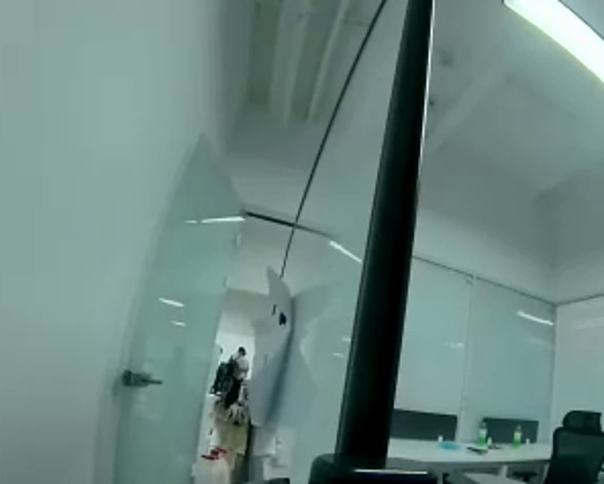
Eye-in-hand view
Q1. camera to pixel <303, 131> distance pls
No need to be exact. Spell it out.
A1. two hundred ninety-one centimetres

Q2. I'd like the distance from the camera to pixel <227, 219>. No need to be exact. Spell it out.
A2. two hundred thirty centimetres

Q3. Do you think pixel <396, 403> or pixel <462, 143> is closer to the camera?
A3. pixel <396, 403>

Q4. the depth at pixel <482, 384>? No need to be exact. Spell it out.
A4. two hundred twenty-seven centimetres

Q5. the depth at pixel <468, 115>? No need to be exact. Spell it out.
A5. two hundred sixty-one centimetres

